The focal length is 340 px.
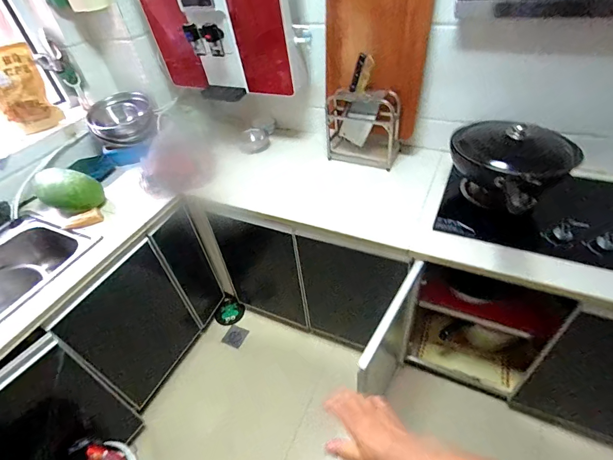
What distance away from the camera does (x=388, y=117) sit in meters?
1.082

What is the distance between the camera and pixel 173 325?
1532mm

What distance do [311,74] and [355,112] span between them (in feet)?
0.782

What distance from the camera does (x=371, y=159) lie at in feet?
4.003

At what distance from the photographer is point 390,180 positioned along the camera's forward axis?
1203mm

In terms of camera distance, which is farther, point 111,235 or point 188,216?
point 188,216

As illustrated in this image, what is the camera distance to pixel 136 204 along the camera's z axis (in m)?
1.263

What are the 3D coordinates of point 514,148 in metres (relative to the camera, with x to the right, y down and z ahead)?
(0.565, -0.222, 0.922)

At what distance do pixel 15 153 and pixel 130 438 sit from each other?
44.20 inches

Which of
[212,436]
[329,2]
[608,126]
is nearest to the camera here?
[329,2]

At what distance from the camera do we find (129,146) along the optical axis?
4.645ft

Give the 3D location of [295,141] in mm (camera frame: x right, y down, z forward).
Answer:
(-43, -358, 1375)

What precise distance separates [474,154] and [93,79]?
4.851 feet

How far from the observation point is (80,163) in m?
1.384

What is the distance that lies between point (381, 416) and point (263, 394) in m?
1.214

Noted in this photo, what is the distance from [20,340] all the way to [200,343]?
2.493 feet

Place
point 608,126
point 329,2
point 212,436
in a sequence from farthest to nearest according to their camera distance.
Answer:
point 212,436
point 608,126
point 329,2

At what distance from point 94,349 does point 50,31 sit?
1.210 meters

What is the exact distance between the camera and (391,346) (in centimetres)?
143.9

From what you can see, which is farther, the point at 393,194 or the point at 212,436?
the point at 212,436

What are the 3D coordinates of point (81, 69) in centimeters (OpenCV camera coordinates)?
(-89.8, -64.0, 135.8)

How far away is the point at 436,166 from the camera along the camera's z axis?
1.135 meters

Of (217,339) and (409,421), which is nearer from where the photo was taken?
(409,421)
